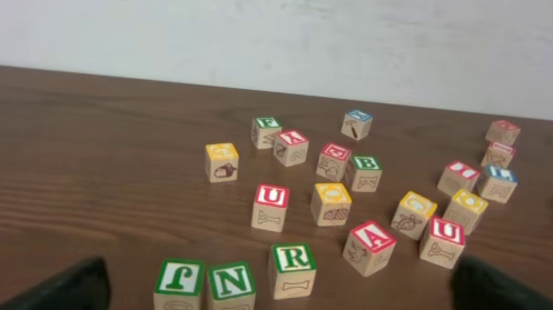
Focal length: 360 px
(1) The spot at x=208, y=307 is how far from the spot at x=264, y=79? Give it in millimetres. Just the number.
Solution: 422
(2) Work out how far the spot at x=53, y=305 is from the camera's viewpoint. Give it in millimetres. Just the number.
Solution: 75
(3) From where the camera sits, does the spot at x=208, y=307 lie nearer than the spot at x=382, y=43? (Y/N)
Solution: Y
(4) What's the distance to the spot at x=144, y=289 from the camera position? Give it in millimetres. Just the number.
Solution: 274
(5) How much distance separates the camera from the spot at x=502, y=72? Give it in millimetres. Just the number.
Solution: 613
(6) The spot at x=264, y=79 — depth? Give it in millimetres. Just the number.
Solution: 606
